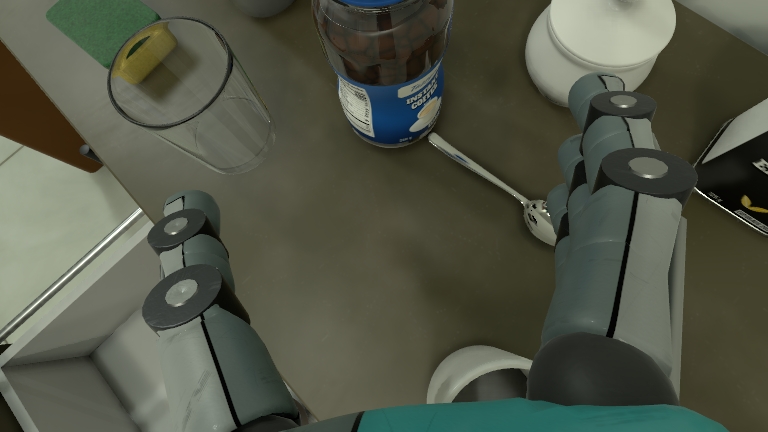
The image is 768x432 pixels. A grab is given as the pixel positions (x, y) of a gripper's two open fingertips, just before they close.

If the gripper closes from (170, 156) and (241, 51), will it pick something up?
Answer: Yes

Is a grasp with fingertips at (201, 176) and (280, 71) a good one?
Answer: No

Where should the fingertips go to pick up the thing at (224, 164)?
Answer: [[146, 141], [243, 54]]

